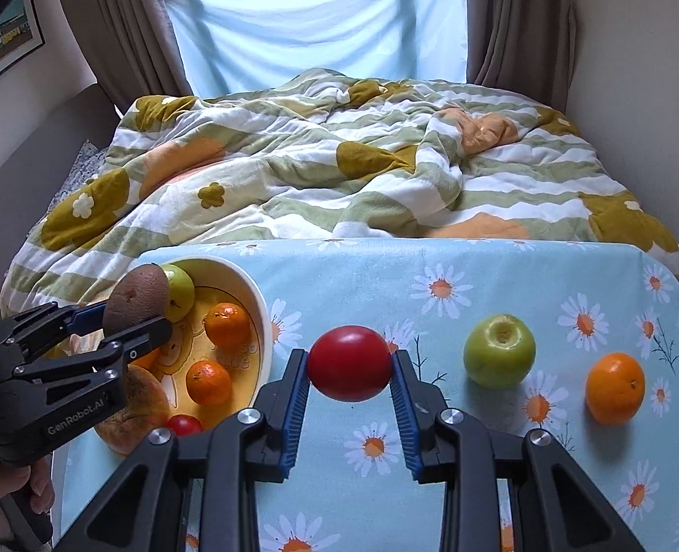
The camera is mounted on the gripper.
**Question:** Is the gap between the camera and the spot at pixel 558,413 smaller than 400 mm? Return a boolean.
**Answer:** true

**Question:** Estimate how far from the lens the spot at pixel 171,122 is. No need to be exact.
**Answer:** 74 cm.

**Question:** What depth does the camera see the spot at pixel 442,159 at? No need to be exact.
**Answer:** It's roughly 57 cm from the lens.

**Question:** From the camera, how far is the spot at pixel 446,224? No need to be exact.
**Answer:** Approximately 52 cm.

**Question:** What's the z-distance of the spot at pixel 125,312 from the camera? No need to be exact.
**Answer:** It's about 15 cm away.

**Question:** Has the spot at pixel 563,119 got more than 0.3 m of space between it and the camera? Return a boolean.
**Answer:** true

